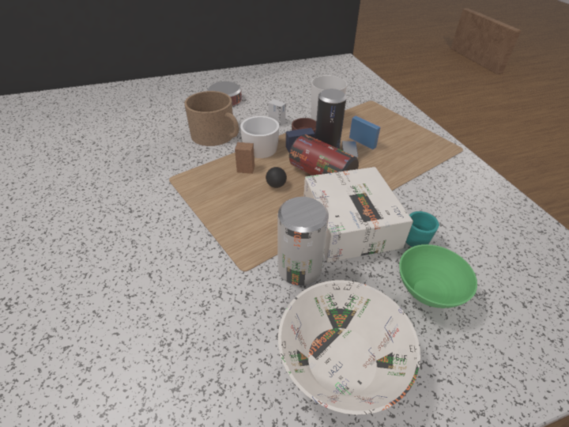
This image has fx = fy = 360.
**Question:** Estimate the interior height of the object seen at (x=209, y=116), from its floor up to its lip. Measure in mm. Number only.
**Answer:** 77

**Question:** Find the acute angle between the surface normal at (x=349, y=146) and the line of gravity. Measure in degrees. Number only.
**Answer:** 0

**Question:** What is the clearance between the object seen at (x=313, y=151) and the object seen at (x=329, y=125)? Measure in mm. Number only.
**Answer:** 6

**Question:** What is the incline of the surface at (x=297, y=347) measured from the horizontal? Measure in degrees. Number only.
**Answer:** 58

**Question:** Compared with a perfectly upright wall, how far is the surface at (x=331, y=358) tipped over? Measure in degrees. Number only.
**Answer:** 90

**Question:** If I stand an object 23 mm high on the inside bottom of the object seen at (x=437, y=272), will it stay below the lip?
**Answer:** Yep

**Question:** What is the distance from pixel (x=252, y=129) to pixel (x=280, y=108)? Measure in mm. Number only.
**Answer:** 91

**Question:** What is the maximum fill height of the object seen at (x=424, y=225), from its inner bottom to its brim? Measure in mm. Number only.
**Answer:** 40

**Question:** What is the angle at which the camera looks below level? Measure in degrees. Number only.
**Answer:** 44

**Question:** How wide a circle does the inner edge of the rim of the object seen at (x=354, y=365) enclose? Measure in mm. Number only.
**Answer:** 152

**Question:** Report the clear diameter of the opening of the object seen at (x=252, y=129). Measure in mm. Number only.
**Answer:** 71

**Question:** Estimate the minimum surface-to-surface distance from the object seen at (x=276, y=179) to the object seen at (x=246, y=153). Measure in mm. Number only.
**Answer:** 39

